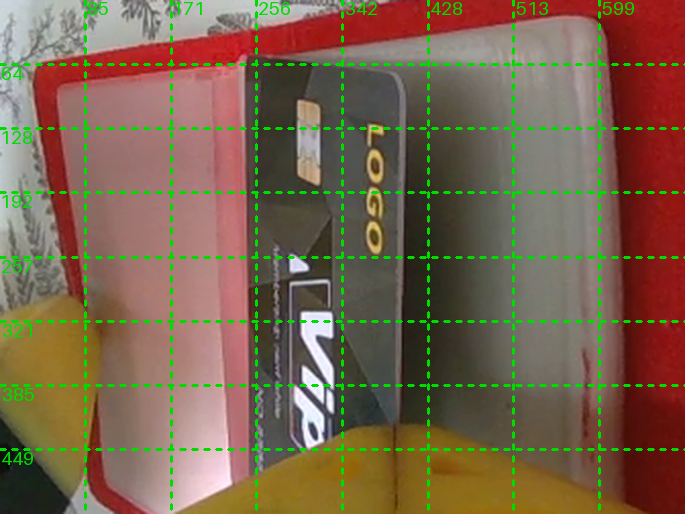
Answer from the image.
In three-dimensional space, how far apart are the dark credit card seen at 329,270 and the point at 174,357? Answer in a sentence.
They're about 7.5 cm apart.
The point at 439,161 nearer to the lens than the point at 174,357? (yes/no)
yes
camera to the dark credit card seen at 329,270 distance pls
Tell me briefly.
Somewhere near 10.4 cm.
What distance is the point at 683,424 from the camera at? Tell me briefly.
Somewhere near 8.7 cm.
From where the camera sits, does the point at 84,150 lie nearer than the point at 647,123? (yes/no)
no
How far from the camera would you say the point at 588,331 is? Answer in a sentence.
The camera is 9.0 cm from the point at 588,331.
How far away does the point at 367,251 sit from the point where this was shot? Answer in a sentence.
I'd estimate 9.6 cm.
